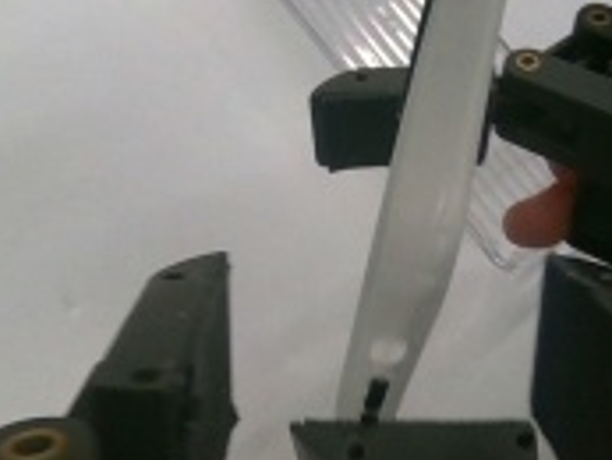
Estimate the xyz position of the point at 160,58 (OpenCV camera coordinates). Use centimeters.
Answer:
(-5.8, -6.8, 31.5)

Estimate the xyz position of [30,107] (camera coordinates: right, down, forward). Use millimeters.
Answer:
(-98, -43, 279)

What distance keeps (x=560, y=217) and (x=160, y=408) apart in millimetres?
131

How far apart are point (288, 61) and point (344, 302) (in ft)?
0.369

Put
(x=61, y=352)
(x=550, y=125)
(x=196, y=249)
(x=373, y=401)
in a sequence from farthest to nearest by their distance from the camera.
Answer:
(x=196, y=249)
(x=61, y=352)
(x=550, y=125)
(x=373, y=401)

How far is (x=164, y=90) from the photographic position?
308 mm

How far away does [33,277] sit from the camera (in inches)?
9.86

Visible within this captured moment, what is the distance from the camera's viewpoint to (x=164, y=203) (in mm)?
285

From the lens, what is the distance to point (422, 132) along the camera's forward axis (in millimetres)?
100

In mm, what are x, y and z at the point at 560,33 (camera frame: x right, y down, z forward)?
(143, -109, 443)

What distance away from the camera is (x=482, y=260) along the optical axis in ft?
1.123

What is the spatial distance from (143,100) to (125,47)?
0.025 metres

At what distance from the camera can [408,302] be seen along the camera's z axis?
0.111 meters

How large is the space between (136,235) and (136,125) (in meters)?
0.046

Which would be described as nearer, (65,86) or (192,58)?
(65,86)

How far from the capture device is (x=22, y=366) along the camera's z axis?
0.773 ft

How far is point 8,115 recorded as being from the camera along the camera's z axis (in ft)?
0.900

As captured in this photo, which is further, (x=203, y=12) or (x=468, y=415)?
(x=203, y=12)

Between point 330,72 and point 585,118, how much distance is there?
19.9 centimetres

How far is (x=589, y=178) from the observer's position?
170mm

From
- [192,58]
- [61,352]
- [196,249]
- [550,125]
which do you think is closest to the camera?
[550,125]

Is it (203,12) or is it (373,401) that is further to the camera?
(203,12)
